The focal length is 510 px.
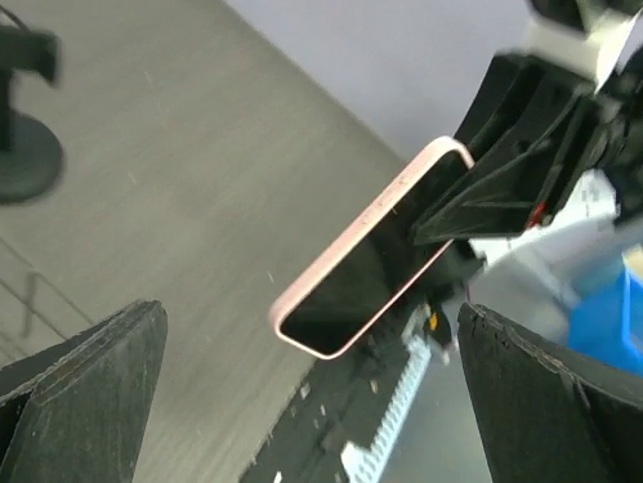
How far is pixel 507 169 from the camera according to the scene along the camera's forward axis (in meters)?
0.290

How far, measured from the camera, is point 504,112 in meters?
0.300

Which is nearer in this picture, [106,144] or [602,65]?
[602,65]

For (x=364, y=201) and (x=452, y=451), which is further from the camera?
(x=364, y=201)

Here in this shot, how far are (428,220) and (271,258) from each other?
0.345 metres

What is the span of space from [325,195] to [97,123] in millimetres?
301

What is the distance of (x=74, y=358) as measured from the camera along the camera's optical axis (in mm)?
95

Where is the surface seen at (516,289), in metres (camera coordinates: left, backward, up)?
(-0.312, -0.808, -0.076)

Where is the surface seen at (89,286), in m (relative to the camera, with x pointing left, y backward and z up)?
(0.225, -0.489, -0.044)

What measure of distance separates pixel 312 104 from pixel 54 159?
1.297 feet

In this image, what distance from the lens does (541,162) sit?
293 millimetres

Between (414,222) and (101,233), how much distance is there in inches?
14.25

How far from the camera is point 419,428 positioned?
596mm

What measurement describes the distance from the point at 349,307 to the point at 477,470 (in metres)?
0.409

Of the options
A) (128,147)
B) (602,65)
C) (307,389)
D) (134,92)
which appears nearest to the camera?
(602,65)

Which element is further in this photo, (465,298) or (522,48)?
(465,298)

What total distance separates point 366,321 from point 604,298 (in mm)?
601

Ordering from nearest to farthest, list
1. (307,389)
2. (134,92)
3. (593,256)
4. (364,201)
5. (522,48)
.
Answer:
(522,48)
(307,389)
(134,92)
(364,201)
(593,256)

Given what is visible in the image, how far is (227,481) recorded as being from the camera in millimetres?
465

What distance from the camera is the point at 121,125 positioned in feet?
1.960

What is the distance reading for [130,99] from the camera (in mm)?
622

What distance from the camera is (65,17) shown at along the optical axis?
2.079 ft

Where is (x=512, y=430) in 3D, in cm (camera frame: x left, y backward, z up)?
(-4.1, -10.7, -4.0)
